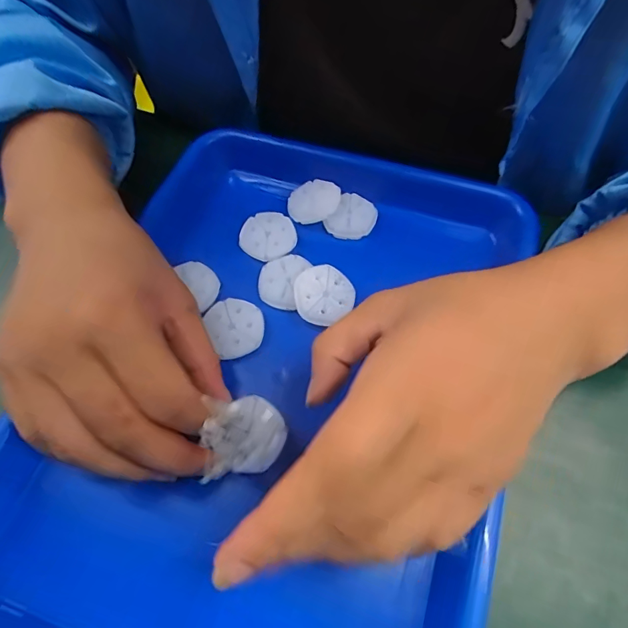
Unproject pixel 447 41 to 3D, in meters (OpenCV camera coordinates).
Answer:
(0.075, -0.153, 0.247)

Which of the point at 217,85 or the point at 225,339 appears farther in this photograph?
the point at 217,85

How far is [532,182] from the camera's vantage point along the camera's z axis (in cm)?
29.3

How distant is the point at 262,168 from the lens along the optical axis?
1.097 feet

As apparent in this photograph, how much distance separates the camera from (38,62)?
25.3 centimetres

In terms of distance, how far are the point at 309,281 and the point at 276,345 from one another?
0.04 meters

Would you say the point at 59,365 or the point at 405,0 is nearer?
the point at 59,365

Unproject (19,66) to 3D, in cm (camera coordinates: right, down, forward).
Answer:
(-16.4, -13.8, 24.5)

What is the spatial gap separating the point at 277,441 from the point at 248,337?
0.07 meters

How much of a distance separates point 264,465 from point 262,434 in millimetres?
16

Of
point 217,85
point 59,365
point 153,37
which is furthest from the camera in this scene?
point 217,85

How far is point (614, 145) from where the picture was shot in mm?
262

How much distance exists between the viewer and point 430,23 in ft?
0.79

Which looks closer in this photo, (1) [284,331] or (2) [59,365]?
(2) [59,365]

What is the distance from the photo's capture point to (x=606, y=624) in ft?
0.67

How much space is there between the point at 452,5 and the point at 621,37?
83 millimetres

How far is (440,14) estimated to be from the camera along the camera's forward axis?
23.7cm

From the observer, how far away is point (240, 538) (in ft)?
0.49

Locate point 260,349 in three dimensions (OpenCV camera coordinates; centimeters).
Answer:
(-3.3, 2.1, 26.8)

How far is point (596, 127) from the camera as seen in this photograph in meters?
0.25

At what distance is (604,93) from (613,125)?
0.102 feet

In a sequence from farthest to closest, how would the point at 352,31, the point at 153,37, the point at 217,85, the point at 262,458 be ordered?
the point at 217,85 → the point at 153,37 → the point at 352,31 → the point at 262,458

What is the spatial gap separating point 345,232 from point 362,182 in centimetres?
5.1
